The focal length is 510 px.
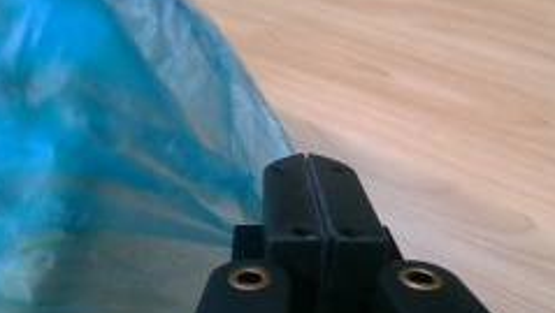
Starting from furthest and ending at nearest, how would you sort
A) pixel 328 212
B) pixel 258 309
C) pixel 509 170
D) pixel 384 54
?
pixel 384 54, pixel 509 170, pixel 328 212, pixel 258 309

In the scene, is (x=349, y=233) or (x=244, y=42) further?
(x=244, y=42)

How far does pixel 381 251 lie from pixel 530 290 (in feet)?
0.63

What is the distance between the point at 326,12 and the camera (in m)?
0.38

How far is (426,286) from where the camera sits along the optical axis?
7.2 centimetres

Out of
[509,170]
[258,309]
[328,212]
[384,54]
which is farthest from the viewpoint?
[384,54]

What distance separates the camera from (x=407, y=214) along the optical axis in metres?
0.27

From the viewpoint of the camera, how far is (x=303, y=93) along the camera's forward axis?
0.34 m

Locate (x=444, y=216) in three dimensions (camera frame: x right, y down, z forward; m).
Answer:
(0.087, 0.032, 0.267)

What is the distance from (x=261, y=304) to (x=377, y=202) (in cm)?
22.1

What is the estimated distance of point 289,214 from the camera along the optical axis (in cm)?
8.8

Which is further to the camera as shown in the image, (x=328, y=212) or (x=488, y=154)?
(x=488, y=154)

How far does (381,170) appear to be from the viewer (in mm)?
292

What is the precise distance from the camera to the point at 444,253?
255 mm

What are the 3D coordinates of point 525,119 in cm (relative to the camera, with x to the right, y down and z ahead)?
(13.9, -2.1, 29.0)

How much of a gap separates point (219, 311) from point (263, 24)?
34.8 cm

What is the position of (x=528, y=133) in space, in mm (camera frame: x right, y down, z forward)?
(138, -13, 285)

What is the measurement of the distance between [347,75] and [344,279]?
0.893ft

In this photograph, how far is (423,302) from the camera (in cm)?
6.8

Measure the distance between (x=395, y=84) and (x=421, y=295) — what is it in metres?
0.27

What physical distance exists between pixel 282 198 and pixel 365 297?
2.4 centimetres

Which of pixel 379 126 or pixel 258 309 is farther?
pixel 379 126

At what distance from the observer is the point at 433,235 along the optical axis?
0.861 feet
